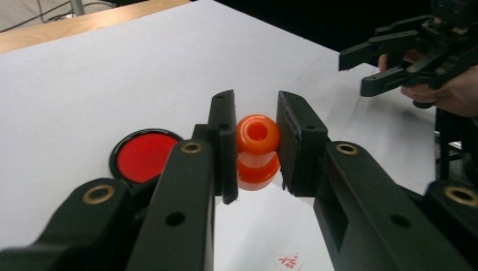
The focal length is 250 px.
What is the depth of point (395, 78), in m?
0.247
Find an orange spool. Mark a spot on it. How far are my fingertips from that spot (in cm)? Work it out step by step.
Where the fingertips would meet: pixel (249, 124), depth ≈ 10.8 cm
Orange spool: pixel (257, 138), depth ≈ 10.4 cm
Ahead = object depth - fingertip depth = 10.4 - 10.8 = -0.4 cm
Right of the fingertips ≈ 0.3 cm
Down from the fingertips ≈ 0.6 cm
Distance = √(ahead² + right² + down²) = √((-0.4)² + 0.3² + 0.6²) = 0.8 cm
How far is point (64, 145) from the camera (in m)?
0.218
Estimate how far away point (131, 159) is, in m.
0.207
